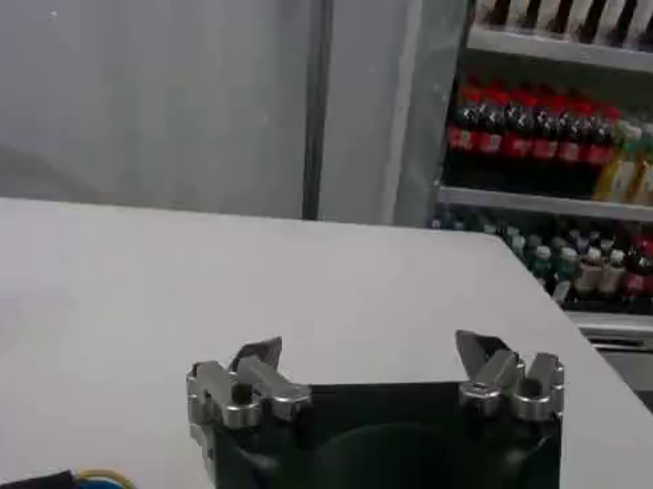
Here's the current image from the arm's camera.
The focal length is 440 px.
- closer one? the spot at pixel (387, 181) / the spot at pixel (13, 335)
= spot at pixel (13, 335)
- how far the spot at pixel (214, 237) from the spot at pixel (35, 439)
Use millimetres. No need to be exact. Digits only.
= 324
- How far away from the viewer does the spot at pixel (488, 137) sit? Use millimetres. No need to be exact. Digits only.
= 1019
